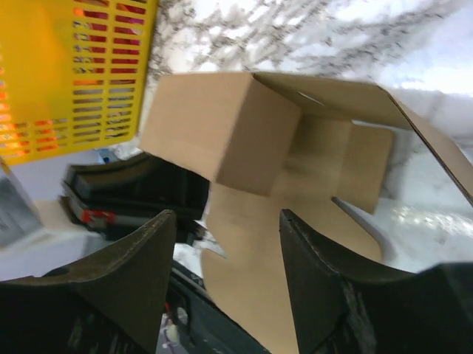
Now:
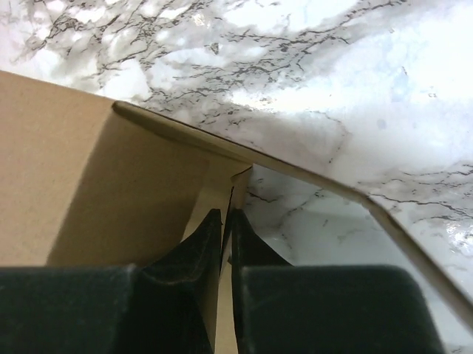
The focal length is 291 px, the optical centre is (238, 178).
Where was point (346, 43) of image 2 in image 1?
[441, 18]
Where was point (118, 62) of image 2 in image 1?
[256, 63]
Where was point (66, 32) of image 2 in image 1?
[221, 48]
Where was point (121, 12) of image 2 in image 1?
[259, 26]
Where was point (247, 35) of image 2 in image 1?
[354, 27]
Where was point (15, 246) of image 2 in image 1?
[212, 161]
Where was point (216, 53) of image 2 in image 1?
[330, 45]
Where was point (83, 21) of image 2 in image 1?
[232, 37]
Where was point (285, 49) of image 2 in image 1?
[387, 33]
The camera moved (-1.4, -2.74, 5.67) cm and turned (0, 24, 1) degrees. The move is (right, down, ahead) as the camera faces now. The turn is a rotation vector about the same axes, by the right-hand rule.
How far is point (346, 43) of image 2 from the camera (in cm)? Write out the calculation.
In image 1: (441, 18)
Lens distortion: small
Without the rotation = (441, 18) rotated by (0, -24, -1) degrees = (292, 42)
Parallax in x = 292 - 346 = -54 px
Pixels from centre = 292 - 238 = 54 px
Depth = (focal length * move right - pixels from centre * move ahead) / parallax = (291 * (-1.4) - 54 * 5.67) / (-54) = (-407.4 - 306.18) / (-54) = -713.58 / (-54) = 13.2 cm
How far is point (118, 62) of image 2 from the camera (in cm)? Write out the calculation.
In image 1: (256, 63)
Lens distortion: small
Without the rotation = (256, 63) rotated by (0, -24, -1) degrees = (127, 56)
Parallax in x = 127 - 118 = 9 px, too small to triangulate
Depth by eye ≈ 20.1 cm
